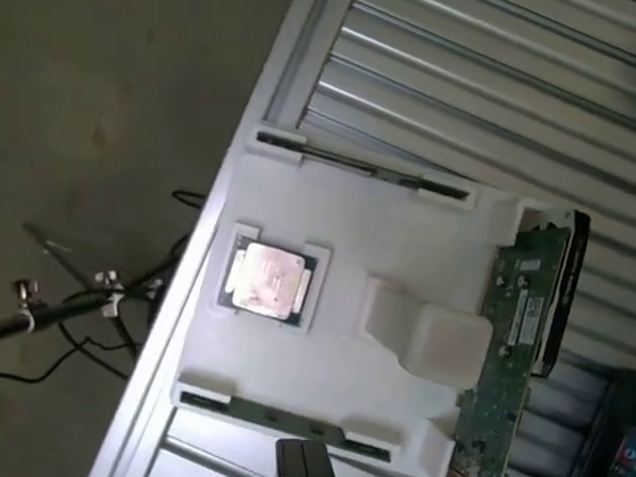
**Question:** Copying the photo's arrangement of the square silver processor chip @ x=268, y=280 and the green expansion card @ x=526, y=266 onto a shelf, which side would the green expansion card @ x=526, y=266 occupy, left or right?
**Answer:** right

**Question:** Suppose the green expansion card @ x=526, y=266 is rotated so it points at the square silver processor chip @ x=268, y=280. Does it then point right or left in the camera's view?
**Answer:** left

